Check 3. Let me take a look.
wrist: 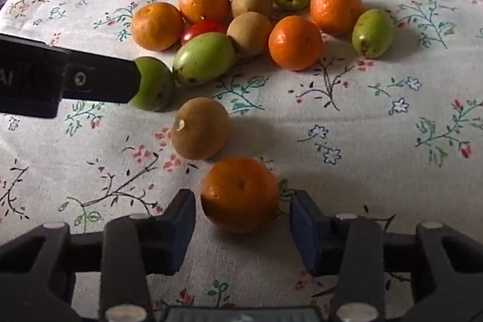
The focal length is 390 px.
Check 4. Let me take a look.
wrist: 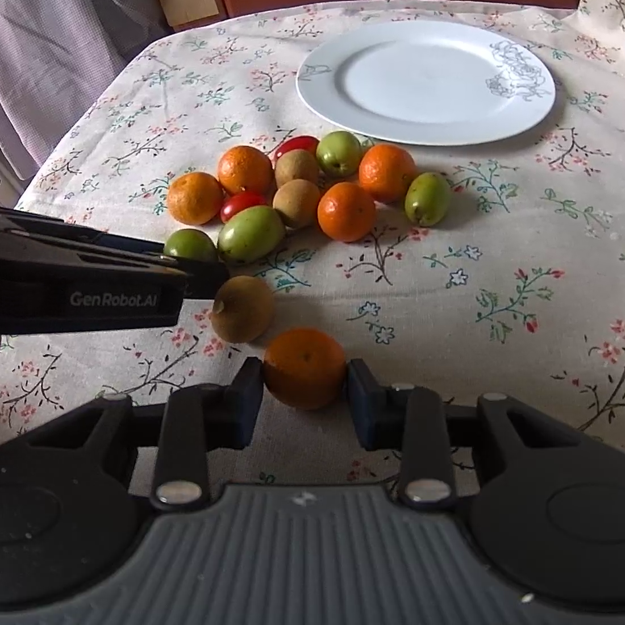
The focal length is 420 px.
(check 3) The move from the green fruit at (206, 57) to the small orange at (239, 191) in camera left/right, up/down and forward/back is 0.018 m to the right, 0.060 m down and 0.054 m back.
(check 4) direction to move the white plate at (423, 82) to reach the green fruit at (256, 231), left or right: left
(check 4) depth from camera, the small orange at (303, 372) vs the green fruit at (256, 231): closer
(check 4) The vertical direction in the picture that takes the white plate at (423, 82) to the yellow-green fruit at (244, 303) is down.
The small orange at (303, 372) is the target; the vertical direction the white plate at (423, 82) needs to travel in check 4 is down.
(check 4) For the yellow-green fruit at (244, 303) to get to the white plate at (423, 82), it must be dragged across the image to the right.
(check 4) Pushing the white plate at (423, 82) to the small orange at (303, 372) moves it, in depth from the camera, closer
